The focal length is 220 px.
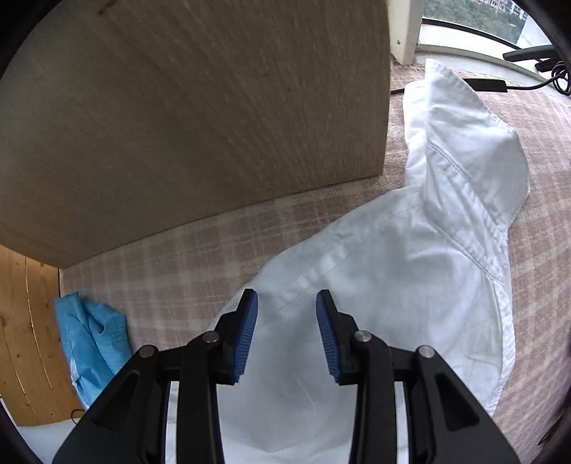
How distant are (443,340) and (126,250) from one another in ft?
1.028

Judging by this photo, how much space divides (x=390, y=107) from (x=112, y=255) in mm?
351

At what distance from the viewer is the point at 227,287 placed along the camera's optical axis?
0.562 ft

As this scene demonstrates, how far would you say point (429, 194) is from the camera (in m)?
0.111

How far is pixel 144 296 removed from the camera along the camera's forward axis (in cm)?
19.8

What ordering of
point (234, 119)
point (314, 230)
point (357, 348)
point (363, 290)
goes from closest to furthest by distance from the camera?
point (357, 348), point (234, 119), point (363, 290), point (314, 230)

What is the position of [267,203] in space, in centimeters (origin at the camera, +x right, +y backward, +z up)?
(-1.5, -17.0, 2.8)

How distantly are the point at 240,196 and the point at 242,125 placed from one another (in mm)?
69

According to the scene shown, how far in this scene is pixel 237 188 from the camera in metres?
0.152

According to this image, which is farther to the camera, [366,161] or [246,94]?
[366,161]

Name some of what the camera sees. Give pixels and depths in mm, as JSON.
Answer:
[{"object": "white shirt", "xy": [392, 268], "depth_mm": 122}]

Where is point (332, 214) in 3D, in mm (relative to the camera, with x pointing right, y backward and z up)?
(33, -156, 18)

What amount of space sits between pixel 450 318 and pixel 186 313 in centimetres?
21.1

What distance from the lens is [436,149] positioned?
0.345 ft

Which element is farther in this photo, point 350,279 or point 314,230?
point 314,230

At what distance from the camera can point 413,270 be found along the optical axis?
0.382ft

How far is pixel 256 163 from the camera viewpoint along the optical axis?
130mm

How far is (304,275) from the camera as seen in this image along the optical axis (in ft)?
0.450
